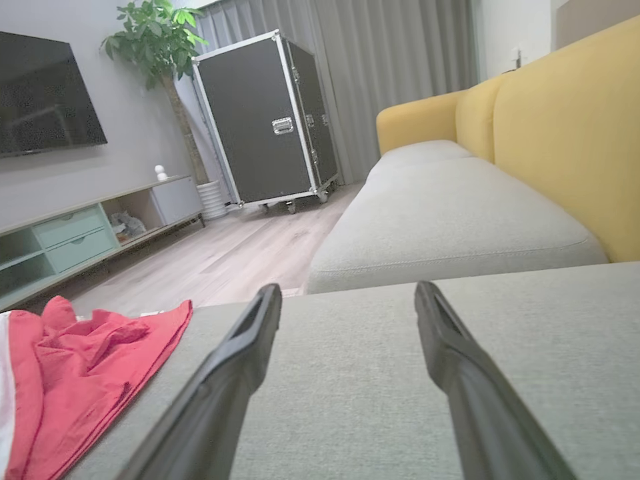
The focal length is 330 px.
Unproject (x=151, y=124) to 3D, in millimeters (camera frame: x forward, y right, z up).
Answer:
(3160, -1526, 1042)

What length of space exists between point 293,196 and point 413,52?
6.007 feet

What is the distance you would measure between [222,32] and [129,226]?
2.29m

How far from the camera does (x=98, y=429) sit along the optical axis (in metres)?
0.28

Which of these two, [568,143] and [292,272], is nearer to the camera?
[568,143]

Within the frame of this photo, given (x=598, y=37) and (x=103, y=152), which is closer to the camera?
(x=598, y=37)

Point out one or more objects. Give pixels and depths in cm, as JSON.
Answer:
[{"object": "red garment", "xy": [49, 360], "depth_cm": 36.2}, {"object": "yellow backrest", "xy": [636, 126], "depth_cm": 46.5}]

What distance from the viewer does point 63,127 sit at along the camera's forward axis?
2.33 meters

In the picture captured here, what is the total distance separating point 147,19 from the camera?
113.50 inches

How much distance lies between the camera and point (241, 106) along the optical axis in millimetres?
2622

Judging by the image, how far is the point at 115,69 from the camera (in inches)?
113.79

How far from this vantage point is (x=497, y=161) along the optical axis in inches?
54.27

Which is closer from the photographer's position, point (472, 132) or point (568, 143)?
point (568, 143)

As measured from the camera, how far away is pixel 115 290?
1972 millimetres

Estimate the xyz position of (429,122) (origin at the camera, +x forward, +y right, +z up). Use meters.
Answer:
(2.527, 0.838, 0.895)

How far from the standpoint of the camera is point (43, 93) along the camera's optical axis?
2.23 metres

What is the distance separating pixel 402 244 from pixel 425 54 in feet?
10.38

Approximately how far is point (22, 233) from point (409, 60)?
10.727ft
